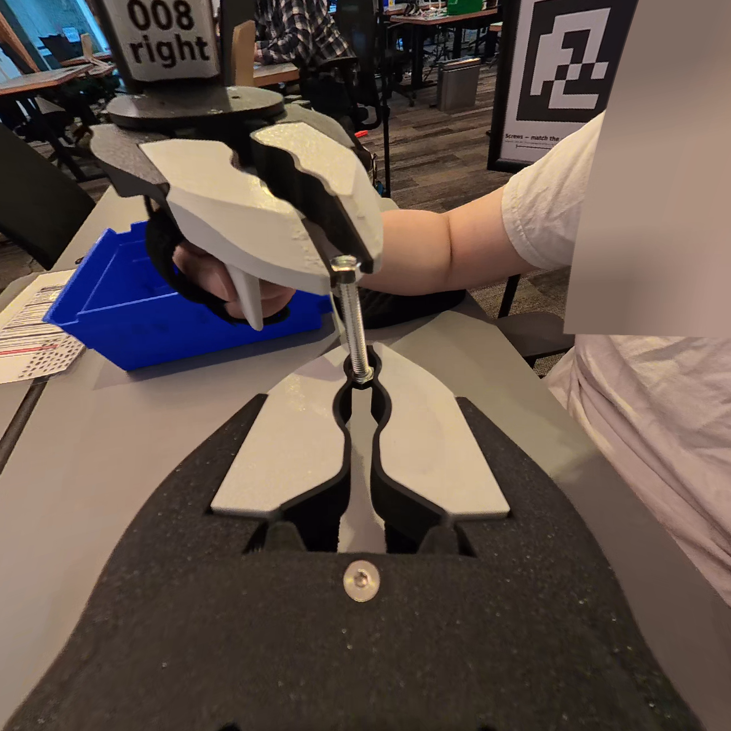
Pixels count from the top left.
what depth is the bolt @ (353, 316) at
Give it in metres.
0.093 m
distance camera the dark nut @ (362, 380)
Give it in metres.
0.109 m
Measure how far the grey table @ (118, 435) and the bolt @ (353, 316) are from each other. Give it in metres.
0.375 m
